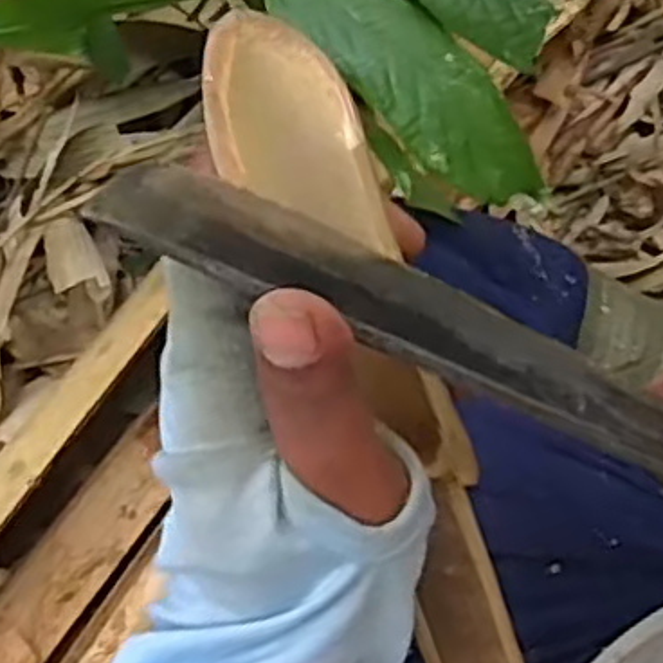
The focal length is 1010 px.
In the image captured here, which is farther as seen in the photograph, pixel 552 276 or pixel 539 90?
pixel 539 90

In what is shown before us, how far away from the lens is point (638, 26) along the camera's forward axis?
2.362 feet

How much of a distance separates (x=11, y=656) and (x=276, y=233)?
1.337ft

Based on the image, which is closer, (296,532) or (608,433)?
(296,532)

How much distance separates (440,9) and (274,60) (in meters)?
0.187

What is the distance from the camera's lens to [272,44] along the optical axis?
0.841 feet

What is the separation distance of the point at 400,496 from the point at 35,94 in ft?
1.882

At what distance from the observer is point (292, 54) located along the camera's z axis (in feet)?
0.846

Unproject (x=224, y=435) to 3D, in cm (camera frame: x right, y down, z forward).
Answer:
(-2.5, 2.4, 25.0)

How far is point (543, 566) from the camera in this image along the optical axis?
44.2cm

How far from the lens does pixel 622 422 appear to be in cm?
27.5

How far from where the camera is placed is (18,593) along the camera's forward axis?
22.68 inches

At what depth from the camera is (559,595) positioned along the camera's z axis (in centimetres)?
43.8

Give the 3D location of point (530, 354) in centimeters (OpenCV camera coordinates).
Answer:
(5.3, 0.6, 27.5)

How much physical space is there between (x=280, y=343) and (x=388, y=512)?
5.3cm

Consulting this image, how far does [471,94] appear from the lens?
1.363 feet

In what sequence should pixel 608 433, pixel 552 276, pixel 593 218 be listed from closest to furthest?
pixel 608 433 → pixel 552 276 → pixel 593 218

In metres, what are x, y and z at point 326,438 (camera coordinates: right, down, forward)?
(-0.001, 0.024, 0.238)

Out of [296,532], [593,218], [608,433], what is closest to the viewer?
[296,532]

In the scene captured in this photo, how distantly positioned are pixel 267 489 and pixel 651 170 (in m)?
0.515

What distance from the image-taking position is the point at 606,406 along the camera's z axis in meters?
0.276

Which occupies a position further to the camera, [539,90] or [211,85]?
[539,90]

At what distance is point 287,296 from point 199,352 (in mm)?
45
